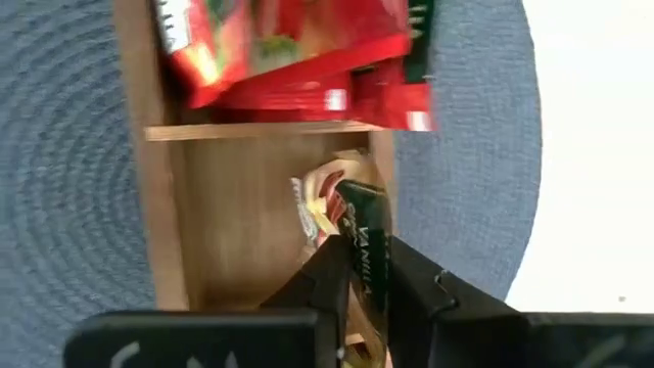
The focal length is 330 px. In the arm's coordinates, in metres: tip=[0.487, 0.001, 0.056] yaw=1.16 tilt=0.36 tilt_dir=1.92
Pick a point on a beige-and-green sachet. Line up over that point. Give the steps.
Beige-and-green sachet: at (365, 268)
Going straight down, the gripper lands at: (322, 211)
Gap right in the picture ≈ -0.009 m (measured in the arm's xy plane; from this camera angle, the point appears right of the landing spot)
Gap up in the picture ≈ 0.001 m
Picture right, in the arm's axes = (cos(yaw), sin(yaw)) = (cos(1.16), sin(1.16)) = (0.399, 0.917)
Picture up, in the arm's axes = (-sin(yaw), cos(yaw)) = (-0.917, 0.399)
Move = gap right × picture right + gap up × picture up = -0.009 × (0.399, 0.917) + 0.001 × (-0.917, 0.399) = (-0.005, -0.008) m
Goal = tip + move = (0.487, 0.001) + (-0.005, -0.008) = (0.482, -0.007) m
Distance to move = √((-0.005)² + (-0.008)²) = 0.009 m
Already lined up (within 0.02 m)? 0.009 < 0.02, so yes
